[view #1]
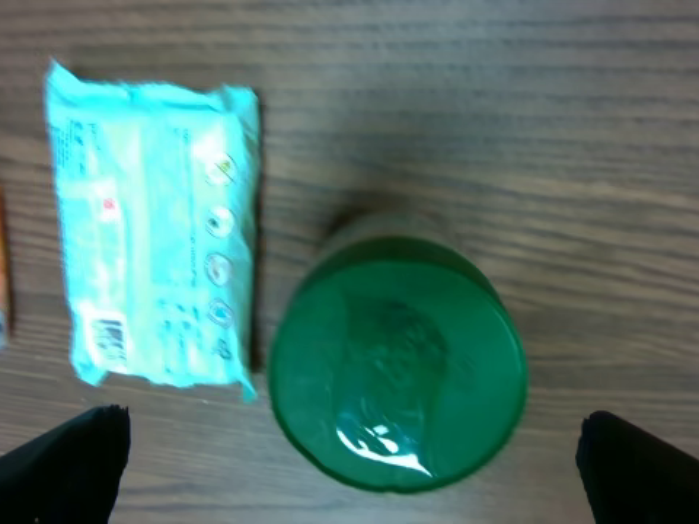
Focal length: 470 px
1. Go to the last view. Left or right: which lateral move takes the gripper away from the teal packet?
right
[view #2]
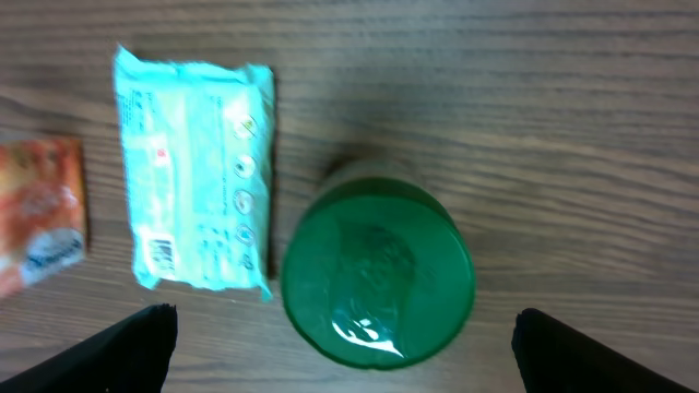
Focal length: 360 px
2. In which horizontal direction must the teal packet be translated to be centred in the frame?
right
